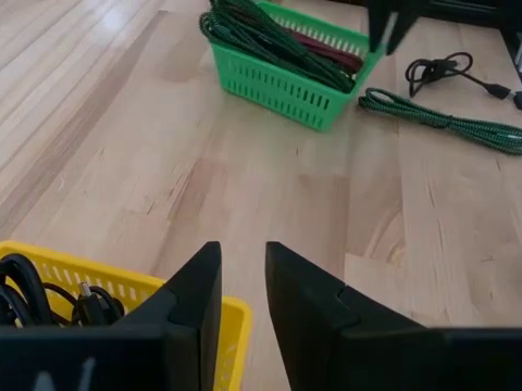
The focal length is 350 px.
how far do the fingers have to go forward to get to the yellow basket near (233, 316)
=> 5.9 centimeters from the fingertips.
Tell me whether the yellow basket near (233, 316) is above or below the gripper axis in the wrist view, and how far.
=> A correction of 6.8 centimeters down.
